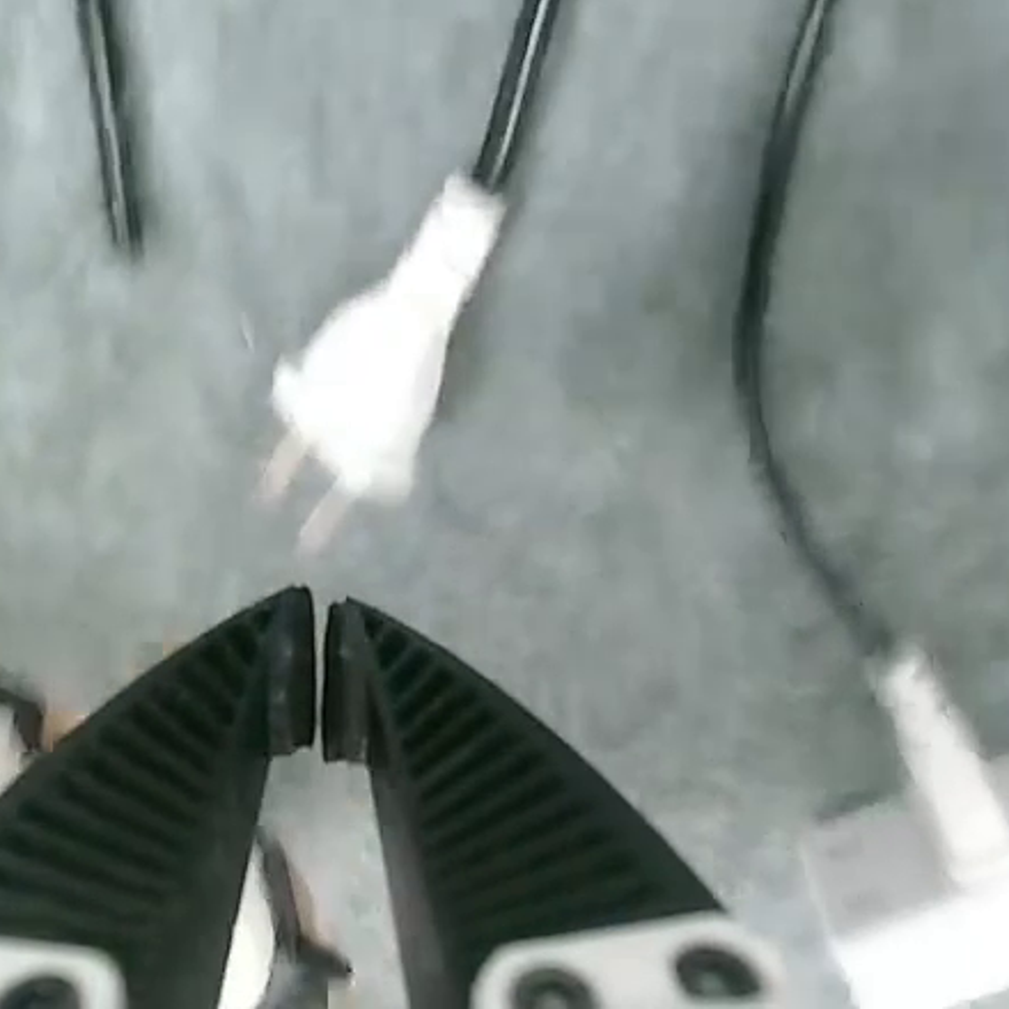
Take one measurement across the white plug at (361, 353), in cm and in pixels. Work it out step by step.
True span ≈ 2.0 cm
Endpoints: (316, 338), (442, 381)
Apparent span = √((442 - 316)² + (381 - 338)²) = 133 px
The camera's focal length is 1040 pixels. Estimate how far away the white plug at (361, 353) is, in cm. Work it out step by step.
Depth = focal length × true span / apparent span = 1040 × 2.0 / 133 = 15.6 cm
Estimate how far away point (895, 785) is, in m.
0.20
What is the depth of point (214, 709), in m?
0.11
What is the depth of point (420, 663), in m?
0.12
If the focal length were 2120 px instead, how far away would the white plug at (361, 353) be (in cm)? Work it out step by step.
Depth = focal length × true span / apparent span = 2120 × 2.0 / 133 = 31.9 cm
